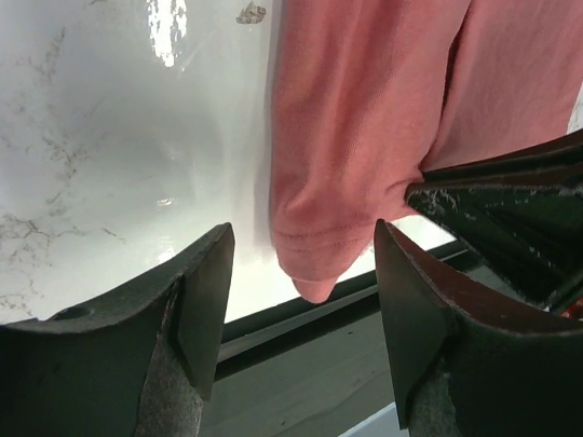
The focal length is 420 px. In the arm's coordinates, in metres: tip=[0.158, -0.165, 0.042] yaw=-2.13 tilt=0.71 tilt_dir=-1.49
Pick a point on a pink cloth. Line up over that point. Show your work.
Pink cloth: at (409, 13)
Spot straight below the gripper: (252, 191)
Gap right in the image ≈ 0.059 m
Gap up in the image ≈ 0.068 m
Image right, in the arm's axes = (cos(yaw), sin(yaw)) = (cos(-2.13), sin(-2.13)) = (-0.531, -0.848)
Image up, in the arm's axes = (-sin(yaw), cos(yaw)) = (0.848, -0.531)
Move = gap right × image right + gap up × image up = 0.059 × (-0.531, -0.848) + 0.068 × (0.848, -0.531) = (0.026, -0.086) m
Goal = tip + move = (0.158, -0.165) + (0.026, -0.086) = (0.184, -0.251) m
Length of the move = √(0.026² + (-0.086)²) = 0.090 m
Lined up to begin with (within 0.02 m)? 0.090 ≥ 0.02, so no
